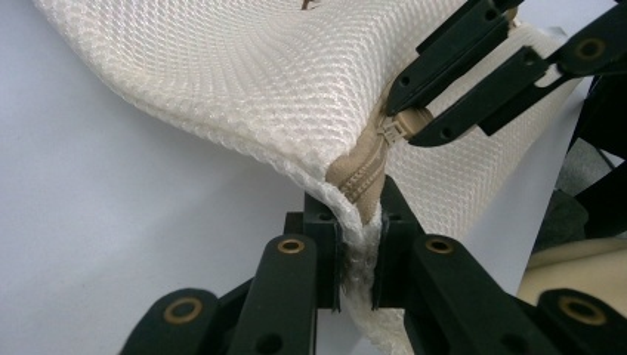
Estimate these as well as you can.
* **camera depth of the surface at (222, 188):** 0.126 metres.
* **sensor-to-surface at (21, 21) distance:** 0.134 metres.
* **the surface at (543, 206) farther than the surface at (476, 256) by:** 0.034 metres.
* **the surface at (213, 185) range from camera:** 0.126 metres.
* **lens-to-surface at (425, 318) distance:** 0.067 metres.
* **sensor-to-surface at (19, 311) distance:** 0.091 metres.
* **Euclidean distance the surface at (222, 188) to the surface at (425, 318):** 0.087 metres.
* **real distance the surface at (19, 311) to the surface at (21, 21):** 0.119 metres.
